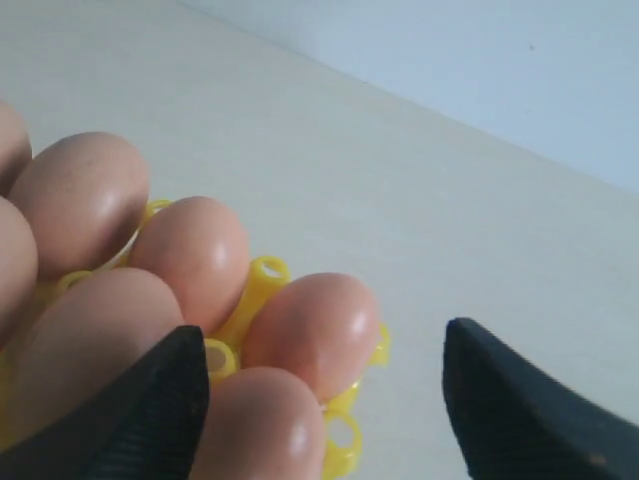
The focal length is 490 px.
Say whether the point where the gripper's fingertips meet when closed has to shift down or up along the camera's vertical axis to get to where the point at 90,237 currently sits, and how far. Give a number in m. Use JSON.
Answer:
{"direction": "up", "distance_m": 0.028}

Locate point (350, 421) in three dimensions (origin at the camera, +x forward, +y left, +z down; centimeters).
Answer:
(16.7, -1.1, 6.8)

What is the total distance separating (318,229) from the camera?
28.5cm

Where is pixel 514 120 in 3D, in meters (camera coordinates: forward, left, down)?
(0.417, -0.166, -0.085)

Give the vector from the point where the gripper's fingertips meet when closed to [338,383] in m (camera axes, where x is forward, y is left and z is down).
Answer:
(0.040, -0.005, 0.019)

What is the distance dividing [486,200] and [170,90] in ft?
0.773

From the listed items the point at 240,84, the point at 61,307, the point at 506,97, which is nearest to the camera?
the point at 61,307

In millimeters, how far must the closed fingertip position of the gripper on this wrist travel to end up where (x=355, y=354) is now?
42

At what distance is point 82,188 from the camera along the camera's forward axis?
16.6 centimetres

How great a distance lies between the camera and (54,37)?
32.1 centimetres

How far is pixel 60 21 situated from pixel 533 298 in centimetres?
35.9

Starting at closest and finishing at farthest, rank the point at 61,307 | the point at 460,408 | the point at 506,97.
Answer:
the point at 460,408
the point at 61,307
the point at 506,97

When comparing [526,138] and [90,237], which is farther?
[526,138]

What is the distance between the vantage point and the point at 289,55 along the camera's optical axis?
40.8 cm

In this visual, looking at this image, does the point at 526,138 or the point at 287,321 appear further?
the point at 526,138

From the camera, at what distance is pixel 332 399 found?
0.166 meters

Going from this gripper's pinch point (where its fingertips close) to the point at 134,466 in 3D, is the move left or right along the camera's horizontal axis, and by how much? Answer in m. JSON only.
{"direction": "left", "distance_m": 0.030}

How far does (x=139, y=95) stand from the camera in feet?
1.022

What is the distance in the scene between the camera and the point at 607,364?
0.956 ft

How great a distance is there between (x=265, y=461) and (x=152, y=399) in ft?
0.167

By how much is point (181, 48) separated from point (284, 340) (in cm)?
27.0

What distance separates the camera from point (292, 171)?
312mm

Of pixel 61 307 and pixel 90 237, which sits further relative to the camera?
pixel 90 237

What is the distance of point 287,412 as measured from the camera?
13.1 centimetres

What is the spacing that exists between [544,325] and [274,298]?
192 millimetres

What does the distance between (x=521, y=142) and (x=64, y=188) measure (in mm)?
377

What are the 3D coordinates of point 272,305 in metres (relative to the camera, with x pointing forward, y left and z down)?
(0.180, 0.017, 0.031)
